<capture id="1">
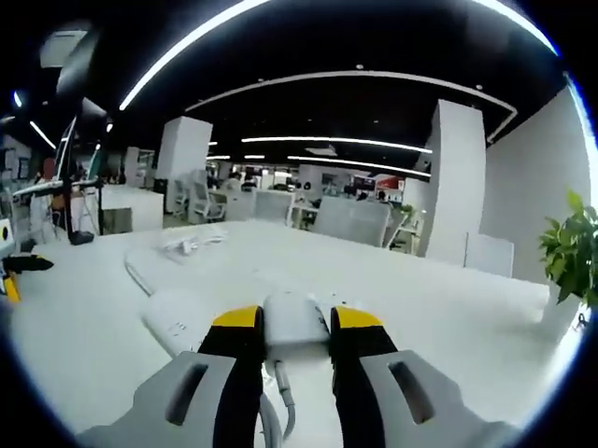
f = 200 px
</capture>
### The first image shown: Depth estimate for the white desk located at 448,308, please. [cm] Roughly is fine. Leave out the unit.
33

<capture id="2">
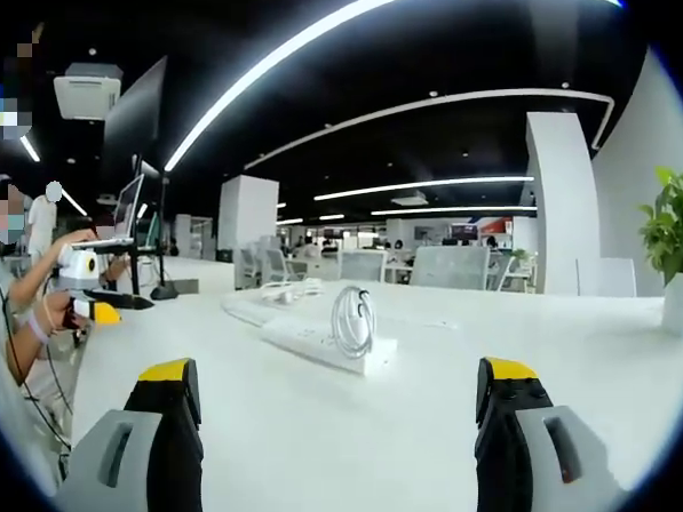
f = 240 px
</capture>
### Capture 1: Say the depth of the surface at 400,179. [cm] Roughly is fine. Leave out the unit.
386

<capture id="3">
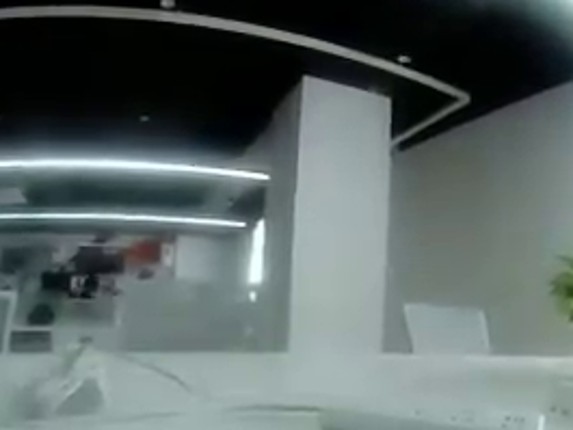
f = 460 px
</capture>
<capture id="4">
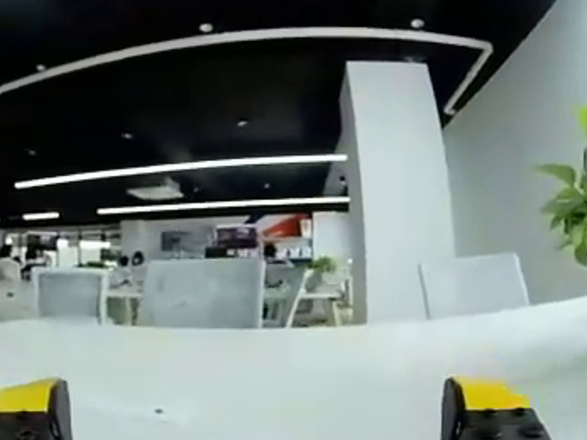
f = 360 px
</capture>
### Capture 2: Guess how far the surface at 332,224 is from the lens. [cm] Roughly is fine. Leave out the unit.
484

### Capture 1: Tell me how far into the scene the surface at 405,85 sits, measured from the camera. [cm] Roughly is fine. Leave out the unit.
184

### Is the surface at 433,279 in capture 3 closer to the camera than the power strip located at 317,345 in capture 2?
nope

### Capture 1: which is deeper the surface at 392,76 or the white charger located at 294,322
surface at 392,76

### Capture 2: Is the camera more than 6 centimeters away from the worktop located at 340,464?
yep

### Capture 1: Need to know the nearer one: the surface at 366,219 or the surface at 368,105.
surface at 366,219

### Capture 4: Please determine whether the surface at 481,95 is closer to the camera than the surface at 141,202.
yep

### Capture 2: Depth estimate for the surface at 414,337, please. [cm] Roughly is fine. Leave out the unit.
39

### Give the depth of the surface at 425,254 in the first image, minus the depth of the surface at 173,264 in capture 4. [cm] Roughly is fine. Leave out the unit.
100

